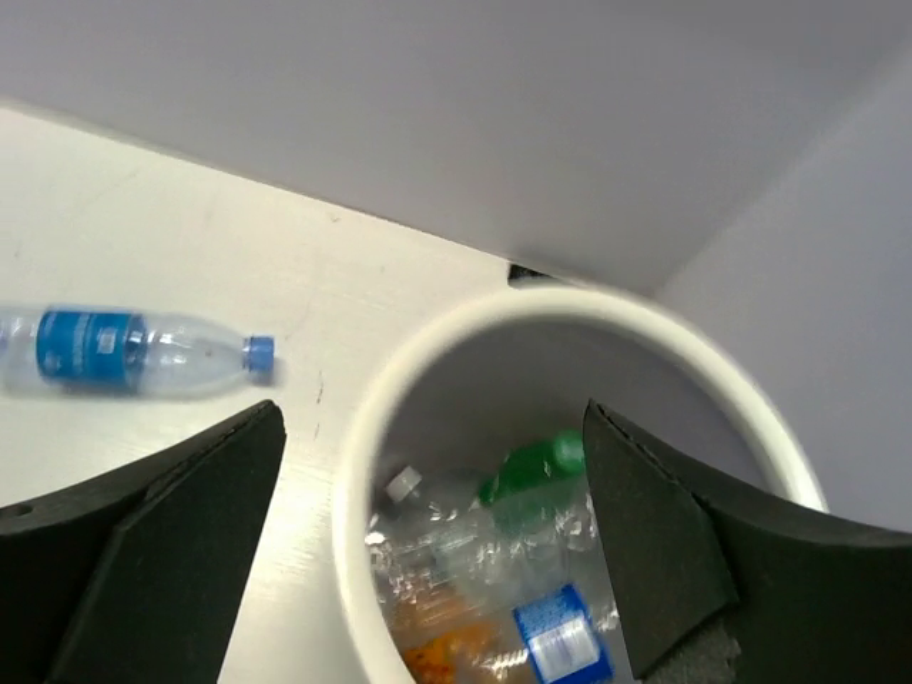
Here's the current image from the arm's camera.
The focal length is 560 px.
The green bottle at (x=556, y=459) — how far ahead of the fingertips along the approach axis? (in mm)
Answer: Close to 111 mm.
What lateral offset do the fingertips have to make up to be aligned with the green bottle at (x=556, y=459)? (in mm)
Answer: About 77 mm to the right.
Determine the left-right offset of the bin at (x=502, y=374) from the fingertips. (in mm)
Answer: 34 mm to the right, more or less.
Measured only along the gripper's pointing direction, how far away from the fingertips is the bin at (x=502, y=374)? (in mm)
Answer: The bin at (x=502, y=374): 125 mm.
